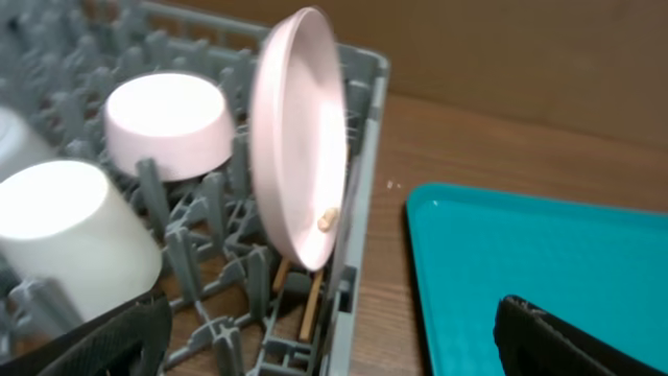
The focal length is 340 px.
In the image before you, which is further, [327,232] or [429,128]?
[429,128]

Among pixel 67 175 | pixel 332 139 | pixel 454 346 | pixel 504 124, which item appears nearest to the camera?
pixel 67 175

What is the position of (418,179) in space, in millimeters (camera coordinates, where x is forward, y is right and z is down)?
(427, 104, -13)

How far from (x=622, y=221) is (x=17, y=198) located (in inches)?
22.69

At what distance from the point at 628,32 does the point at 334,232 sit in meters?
0.514

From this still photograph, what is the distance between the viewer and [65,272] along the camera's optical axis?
18.2 centimetres

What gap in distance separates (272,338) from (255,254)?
0.078 m

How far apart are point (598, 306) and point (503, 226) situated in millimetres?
113

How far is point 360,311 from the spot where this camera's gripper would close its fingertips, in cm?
20.6

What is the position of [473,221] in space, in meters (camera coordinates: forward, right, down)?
(0.382, 0.156, 0.037)

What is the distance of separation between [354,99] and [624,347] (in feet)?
1.271

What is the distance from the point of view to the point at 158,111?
0.286 metres

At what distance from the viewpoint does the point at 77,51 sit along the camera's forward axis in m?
0.437

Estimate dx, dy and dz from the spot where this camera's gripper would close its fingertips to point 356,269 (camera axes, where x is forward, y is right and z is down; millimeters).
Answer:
(100, 13, 13)

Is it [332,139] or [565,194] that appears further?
[565,194]

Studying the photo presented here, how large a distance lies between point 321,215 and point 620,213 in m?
0.379

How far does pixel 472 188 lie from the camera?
39.9cm

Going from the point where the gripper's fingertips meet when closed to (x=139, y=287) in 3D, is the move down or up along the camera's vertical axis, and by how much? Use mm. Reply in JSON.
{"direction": "down", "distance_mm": 31}

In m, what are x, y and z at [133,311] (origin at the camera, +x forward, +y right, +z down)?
(0.078, -0.047, 0.029)

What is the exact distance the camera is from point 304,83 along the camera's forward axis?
283 mm

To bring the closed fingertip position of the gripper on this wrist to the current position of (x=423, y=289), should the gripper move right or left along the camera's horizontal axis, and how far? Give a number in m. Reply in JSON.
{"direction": "right", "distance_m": 0.078}

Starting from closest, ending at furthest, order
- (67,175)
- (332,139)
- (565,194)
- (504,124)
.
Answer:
(67,175)
(332,139)
(565,194)
(504,124)

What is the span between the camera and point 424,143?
0.486 metres

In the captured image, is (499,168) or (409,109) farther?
(409,109)

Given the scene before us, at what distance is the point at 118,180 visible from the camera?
31.5cm

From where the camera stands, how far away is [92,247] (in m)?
0.184

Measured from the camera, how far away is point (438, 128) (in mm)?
521
